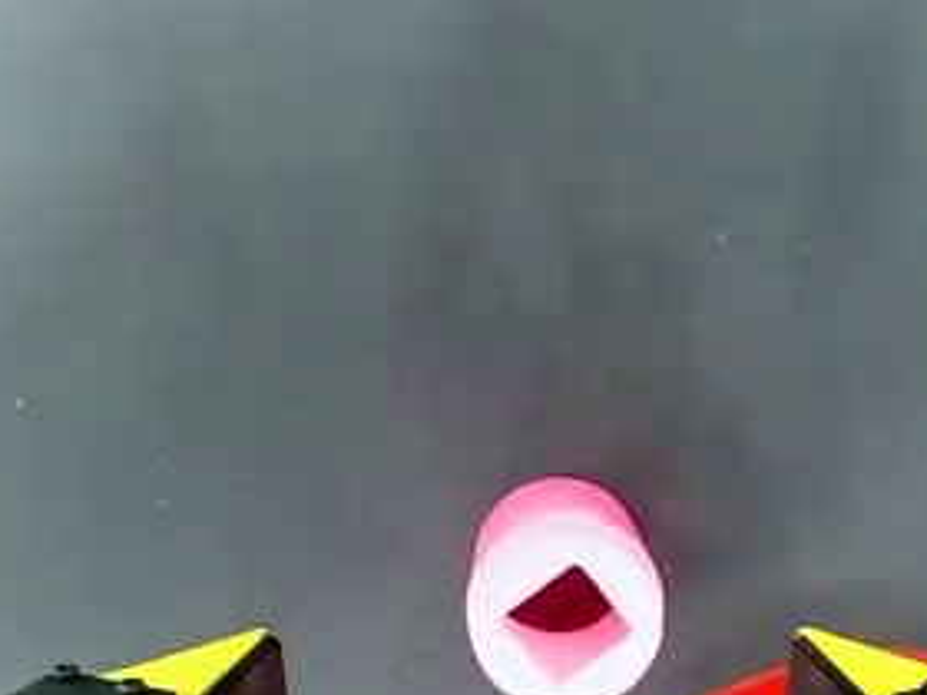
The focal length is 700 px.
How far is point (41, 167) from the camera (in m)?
0.163
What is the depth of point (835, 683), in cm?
8.6
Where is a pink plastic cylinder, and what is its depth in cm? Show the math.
Pixel: (567, 600)
Edges: (468, 594), (660, 594)
Apparent size = 660 - 468 = 192 px
True size ~ 3.3 cm
Distance = focal length * true size / apparent size = 700 * 3.3 / 192 = 12.0 cm
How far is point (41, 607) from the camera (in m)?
0.162
